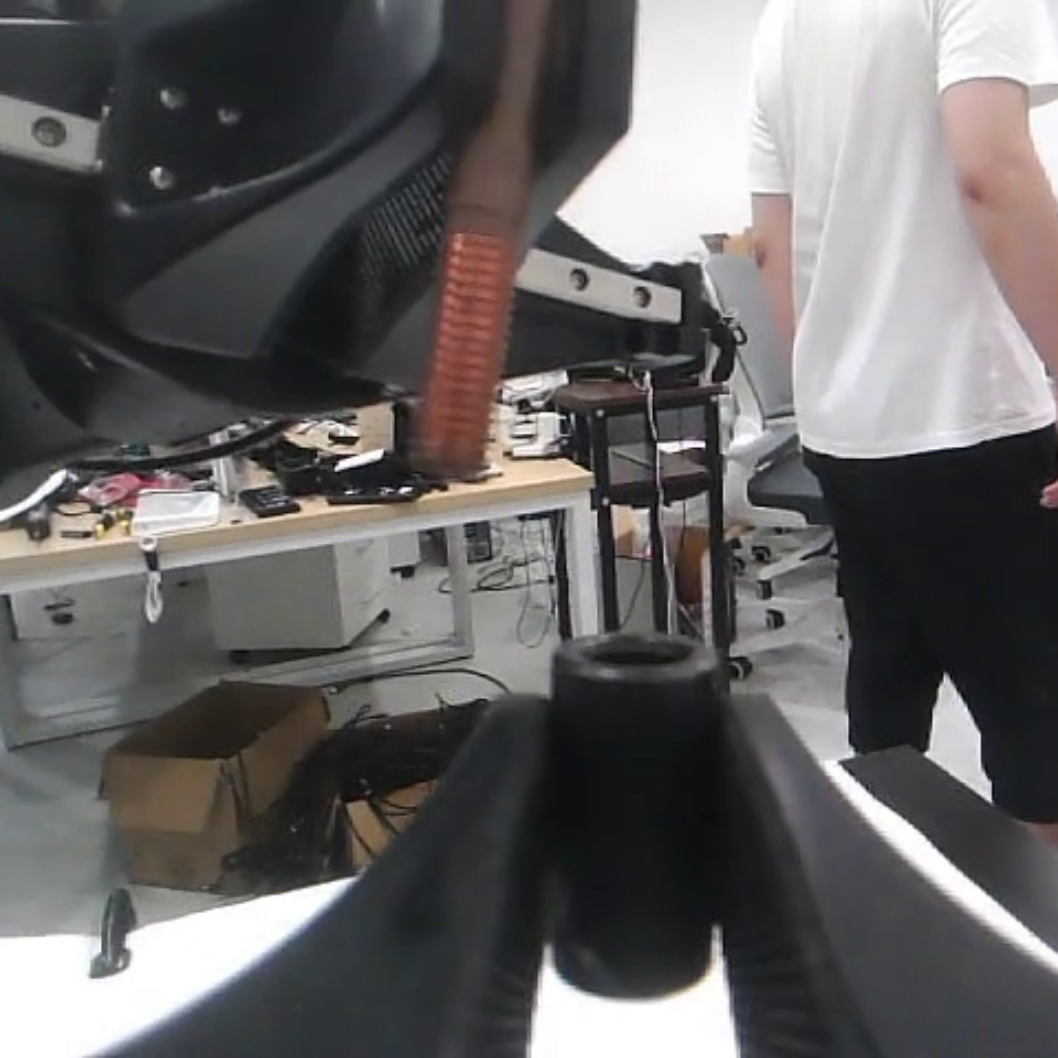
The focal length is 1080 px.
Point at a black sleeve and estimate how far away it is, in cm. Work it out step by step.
Pixel: (633, 829)
Opposite edges: (637, 635), (637, 997)
Span in pixels = 997 - 635 = 362 px
Physical span: about 3.4 cm
Depth = focal length * physical span / span in pixels = 1080 * 3.4 / 362 = 10.1 cm
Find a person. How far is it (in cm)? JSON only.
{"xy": [918, 375], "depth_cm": 121.8}
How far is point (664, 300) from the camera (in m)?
0.196
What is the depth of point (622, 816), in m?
0.105
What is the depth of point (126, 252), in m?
0.142
